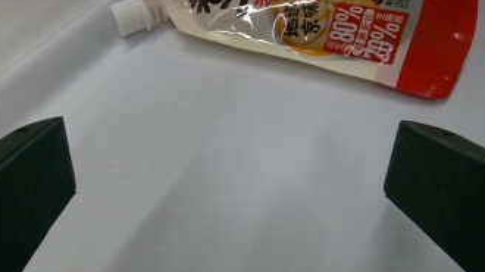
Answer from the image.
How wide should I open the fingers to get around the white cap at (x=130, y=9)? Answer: 1.8 cm
